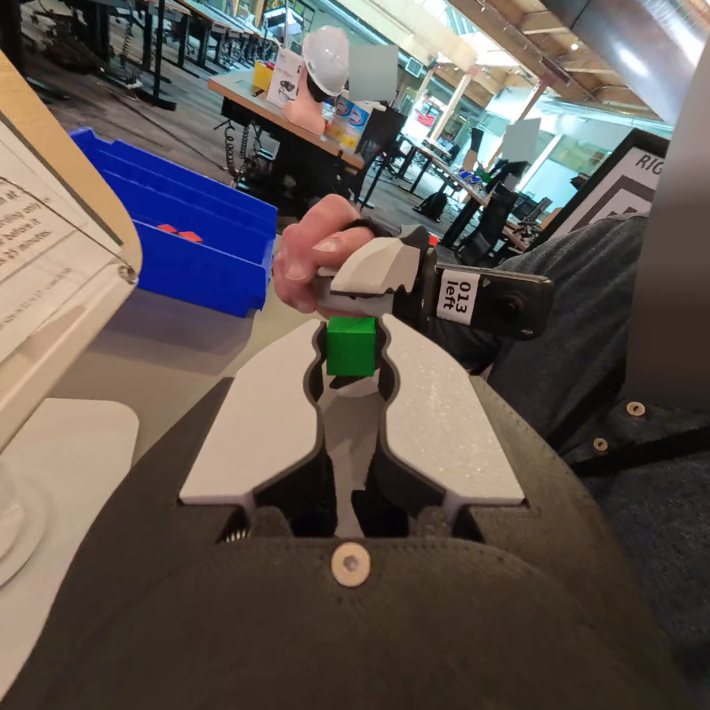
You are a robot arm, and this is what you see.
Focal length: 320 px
Query: Report the depth value at point 523,355.
Result: roughly 36.4 centimetres
Query: In this picture, how far from the camera is point 488,465?
Result: roughly 6.9 centimetres
Query: I'd like the distance from the camera to point 163,404.
Result: roughly 32.8 centimetres
Query: what is distance between point 49,602 and point 523,355
Result: roughly 45.0 centimetres
Query: how far away is point 414,238 from the camera in this shot
Result: roughly 17.9 centimetres
